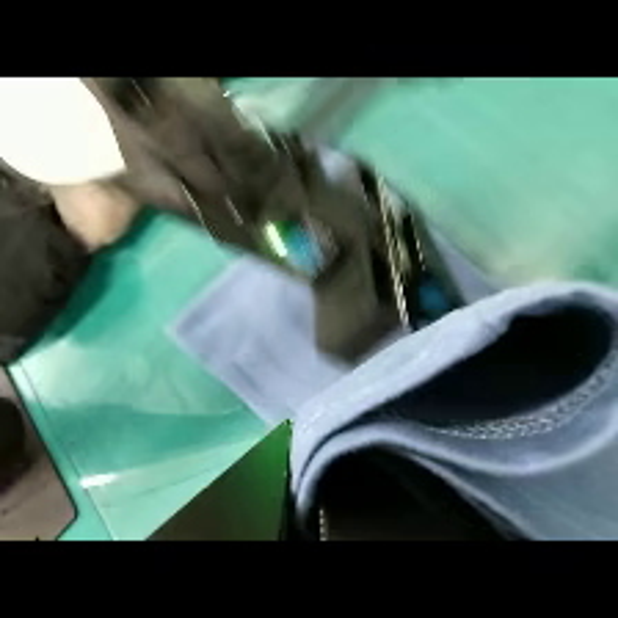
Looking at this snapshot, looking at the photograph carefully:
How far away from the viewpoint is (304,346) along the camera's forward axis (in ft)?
1.675

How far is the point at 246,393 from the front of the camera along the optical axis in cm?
53.5

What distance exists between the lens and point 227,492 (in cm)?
12.1

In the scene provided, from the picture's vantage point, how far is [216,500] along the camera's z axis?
0.117 metres
